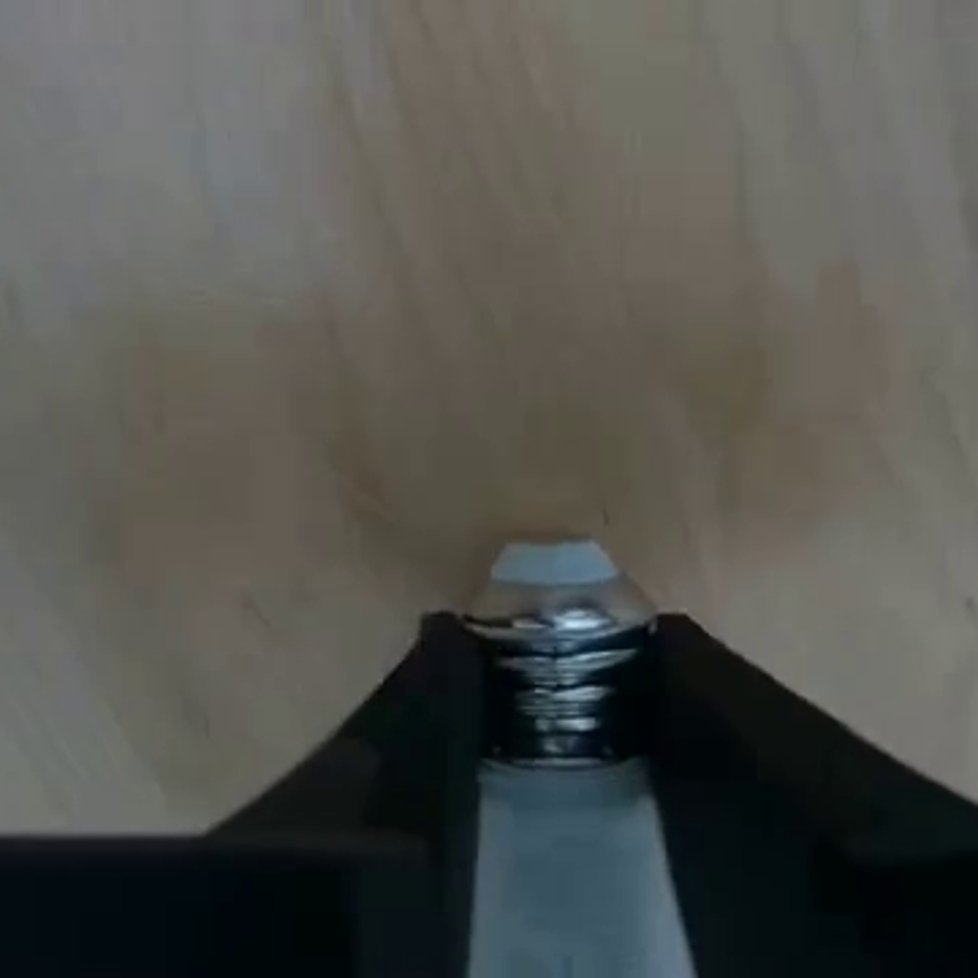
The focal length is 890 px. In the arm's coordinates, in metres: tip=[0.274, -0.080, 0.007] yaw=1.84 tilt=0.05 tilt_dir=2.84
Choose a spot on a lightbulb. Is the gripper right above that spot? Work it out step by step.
Lightbulb: at (558, 639)
Going straight down, the gripper lands at: (561, 639)
Gap right in the picture ≈ -0.002 m
Gap up in the picture ≈ 0.006 m
Picture right, in the arm's axes = (cos(yaw), sin(yaw)) = (cos(1.84), sin(1.84)) = (-0.266, 0.964)
Picture up, in the arm's axes = (-sin(yaw), cos(yaw)) = (-0.964, -0.266)
Move = gap right * picture right + gap up * picture up = -0.002 * (-0.266, 0.964) + 0.006 * (-0.964, -0.266) = (-0.005, -0.004) m
Goal = tip + move = (0.274, -0.080) + (-0.005, -0.004) = (0.269, -0.084) m
Length of the move = sqrt((-0.005)^2 + (-0.004)^2) = 0.006 m
Lined up (within 0.02 m)? 0.006 < 0.02, so yes
